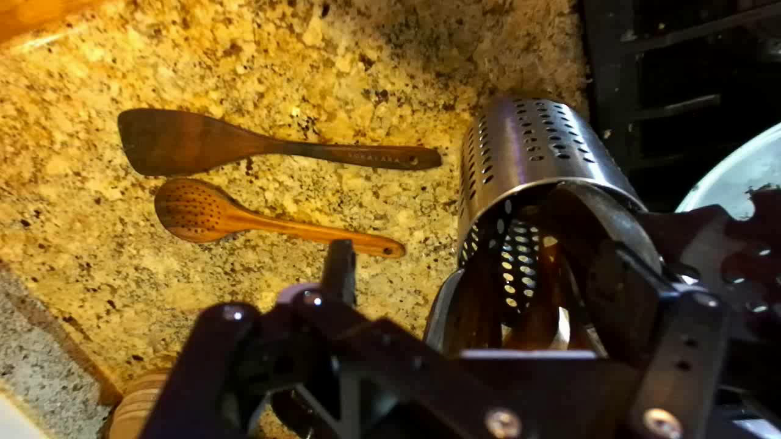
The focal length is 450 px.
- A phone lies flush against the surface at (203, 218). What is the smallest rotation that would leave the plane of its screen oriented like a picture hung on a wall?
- 89 degrees
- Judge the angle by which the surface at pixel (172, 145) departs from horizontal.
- 2 degrees
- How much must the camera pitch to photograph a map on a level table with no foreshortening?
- 33 degrees
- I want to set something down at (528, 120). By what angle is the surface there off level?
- 89 degrees
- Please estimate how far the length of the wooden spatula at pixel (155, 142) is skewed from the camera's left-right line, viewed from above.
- 3 degrees
